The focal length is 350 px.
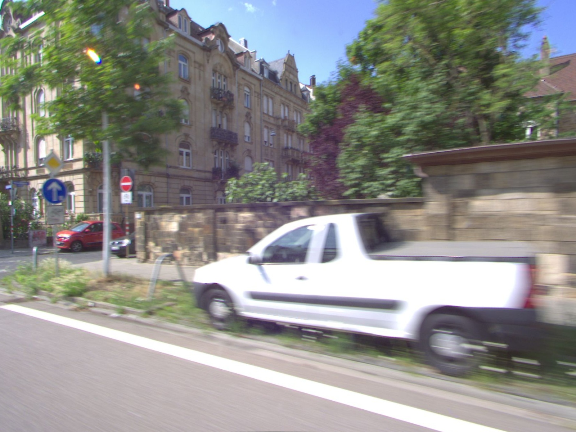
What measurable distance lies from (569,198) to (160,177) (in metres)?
25.7

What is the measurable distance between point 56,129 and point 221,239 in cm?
476

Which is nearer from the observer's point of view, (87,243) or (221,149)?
(87,243)

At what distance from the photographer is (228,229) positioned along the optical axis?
32.8 ft

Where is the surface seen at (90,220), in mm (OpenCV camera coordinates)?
(-11108, 244, 19385)

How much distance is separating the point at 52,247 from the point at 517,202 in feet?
70.3

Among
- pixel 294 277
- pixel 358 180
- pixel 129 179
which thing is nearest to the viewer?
pixel 294 277

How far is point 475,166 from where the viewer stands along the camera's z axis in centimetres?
697

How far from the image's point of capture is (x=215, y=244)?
1021 centimetres

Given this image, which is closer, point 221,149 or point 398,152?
point 398,152

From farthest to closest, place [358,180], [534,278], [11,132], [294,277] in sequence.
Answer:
[11,132], [358,180], [294,277], [534,278]

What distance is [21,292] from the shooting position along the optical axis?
292 inches

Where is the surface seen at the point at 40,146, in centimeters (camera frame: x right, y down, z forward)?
(-1978, -535, 2752)

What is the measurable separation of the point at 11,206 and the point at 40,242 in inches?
94.1

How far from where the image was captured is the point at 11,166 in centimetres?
2983

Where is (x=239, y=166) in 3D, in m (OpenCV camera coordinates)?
(-4.75, -4.63, 34.49)

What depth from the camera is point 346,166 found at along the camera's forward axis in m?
10.5

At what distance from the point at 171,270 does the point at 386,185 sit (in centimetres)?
648

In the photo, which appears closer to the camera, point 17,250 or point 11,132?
point 17,250

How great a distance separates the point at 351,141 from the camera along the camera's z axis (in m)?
10.3

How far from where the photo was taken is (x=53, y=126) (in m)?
7.46

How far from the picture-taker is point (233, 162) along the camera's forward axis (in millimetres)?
34766

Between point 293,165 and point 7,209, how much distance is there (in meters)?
31.3
